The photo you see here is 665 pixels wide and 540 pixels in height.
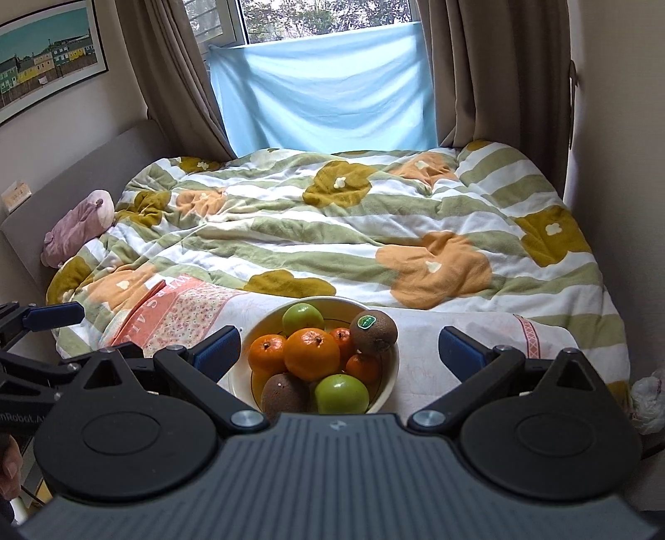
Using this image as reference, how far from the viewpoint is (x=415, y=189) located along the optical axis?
92.7cm

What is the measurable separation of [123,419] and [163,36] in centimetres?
180.4

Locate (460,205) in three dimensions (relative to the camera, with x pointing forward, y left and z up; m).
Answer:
(0.821, -0.351, 0.140)

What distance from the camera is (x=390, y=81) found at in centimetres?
129.4

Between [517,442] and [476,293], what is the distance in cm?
66.3

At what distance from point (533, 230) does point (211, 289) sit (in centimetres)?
82.4

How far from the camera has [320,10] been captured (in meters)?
1.154

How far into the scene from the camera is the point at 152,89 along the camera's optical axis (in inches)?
53.31

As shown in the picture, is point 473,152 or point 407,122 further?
point 407,122

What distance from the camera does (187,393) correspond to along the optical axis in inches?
2.57

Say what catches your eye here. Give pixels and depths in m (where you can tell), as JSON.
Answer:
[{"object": "cream bowl", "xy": [394, 366], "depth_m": 0.316}, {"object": "pink plush toy", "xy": [81, 224], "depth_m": 0.937}, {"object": "sticker", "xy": [367, 322], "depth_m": 0.329}, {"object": "plastic bag", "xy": [648, 398]}, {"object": "cloth", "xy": [182, 312], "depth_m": 0.486}]

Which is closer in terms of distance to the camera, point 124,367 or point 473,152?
point 124,367

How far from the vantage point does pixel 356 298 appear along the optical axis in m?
0.687

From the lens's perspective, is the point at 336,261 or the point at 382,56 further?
the point at 382,56

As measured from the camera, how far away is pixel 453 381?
1.050 feet

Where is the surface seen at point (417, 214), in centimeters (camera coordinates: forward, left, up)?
(84.1, -22.5, 11.5)

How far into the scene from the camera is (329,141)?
1544mm

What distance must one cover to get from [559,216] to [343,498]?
0.956m
